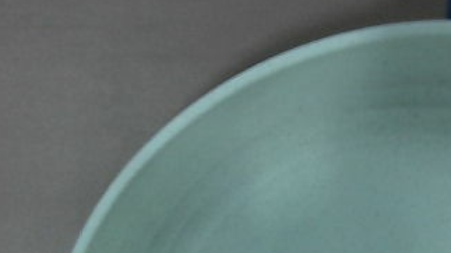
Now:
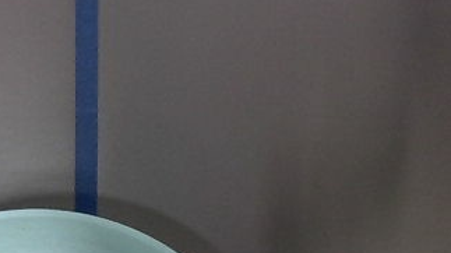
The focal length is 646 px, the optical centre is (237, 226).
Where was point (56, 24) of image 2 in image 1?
out of view
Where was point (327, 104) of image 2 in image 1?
out of view
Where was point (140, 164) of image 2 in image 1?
out of view
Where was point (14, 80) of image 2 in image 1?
out of view
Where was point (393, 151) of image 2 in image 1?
out of view
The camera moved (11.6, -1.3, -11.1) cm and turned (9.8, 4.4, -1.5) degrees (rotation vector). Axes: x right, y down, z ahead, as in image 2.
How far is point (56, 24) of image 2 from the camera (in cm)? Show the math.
Match in image 1: out of view, so can't triangulate
Estimated depth ≈ 28.0 cm
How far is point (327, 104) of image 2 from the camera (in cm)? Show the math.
Match in image 1: out of view, so can't triangulate
Estimated depth ≈ 29.0 cm
